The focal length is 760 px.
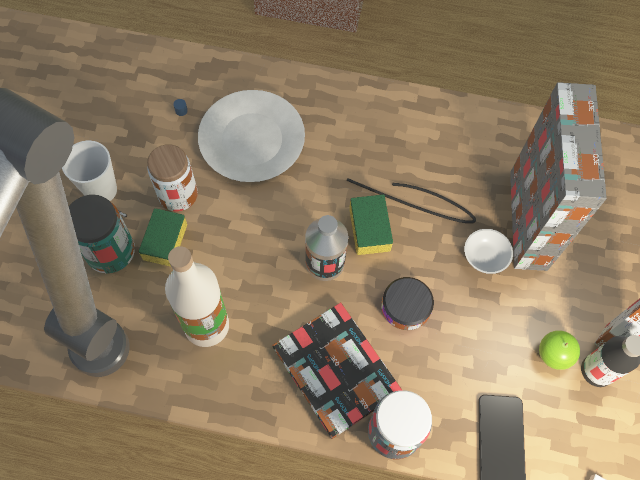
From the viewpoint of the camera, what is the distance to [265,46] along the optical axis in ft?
7.916

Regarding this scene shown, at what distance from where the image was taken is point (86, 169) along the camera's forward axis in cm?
133.9

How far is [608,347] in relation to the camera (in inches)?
45.24

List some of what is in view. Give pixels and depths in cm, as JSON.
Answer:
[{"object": "jar", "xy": [101, 234], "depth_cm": 117.6}]

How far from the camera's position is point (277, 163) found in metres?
1.381

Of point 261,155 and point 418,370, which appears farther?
point 261,155

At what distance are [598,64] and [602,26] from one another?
0.508 ft

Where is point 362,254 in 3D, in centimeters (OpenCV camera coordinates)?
(7.4, 2.5, 132.3)

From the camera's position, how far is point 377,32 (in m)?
2.444

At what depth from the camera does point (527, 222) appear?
4.111ft

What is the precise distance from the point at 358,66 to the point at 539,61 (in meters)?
0.578

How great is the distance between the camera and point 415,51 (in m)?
2.417

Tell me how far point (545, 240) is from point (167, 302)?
2.067 feet

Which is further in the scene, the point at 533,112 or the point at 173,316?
the point at 533,112

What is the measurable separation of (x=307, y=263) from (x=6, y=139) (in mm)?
629

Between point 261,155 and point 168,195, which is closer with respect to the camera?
point 168,195

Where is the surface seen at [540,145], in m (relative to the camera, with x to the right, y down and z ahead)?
(0.351, -0.150, 1.206)

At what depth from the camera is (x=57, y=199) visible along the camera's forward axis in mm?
842
